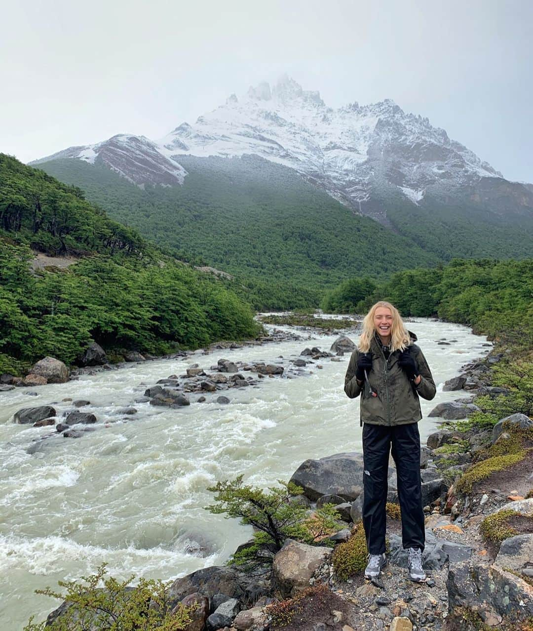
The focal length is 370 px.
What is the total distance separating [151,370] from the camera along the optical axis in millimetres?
21938

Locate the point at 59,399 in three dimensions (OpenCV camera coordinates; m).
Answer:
(-8.59, 3.50, 15.34)

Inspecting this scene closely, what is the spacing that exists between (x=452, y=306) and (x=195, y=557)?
2017 inches

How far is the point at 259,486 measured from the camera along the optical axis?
8578 millimetres

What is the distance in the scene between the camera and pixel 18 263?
22.5m

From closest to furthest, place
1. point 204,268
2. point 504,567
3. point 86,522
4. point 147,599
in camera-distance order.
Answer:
point 504,567, point 147,599, point 86,522, point 204,268

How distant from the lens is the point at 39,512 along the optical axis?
303 inches

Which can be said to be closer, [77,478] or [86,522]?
[86,522]

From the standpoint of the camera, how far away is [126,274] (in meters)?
30.8

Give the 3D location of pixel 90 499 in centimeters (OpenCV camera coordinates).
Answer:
(-395, 413, 827)

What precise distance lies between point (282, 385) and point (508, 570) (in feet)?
50.6

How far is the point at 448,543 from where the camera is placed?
4160 mm

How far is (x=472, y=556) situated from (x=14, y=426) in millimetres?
13643

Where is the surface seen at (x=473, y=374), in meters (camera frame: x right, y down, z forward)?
(9.98, 2.85, 17.83)

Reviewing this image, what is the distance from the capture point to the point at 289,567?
4250 millimetres

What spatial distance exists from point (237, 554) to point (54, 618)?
2364 mm

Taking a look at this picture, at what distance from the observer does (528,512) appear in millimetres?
4227

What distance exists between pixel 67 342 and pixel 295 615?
20.7m

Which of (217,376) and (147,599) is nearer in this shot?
(147,599)

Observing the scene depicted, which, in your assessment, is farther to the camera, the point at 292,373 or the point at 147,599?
the point at 292,373

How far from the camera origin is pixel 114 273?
2995cm

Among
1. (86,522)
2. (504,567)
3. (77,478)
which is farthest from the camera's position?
(77,478)

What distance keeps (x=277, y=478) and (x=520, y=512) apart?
5689 mm
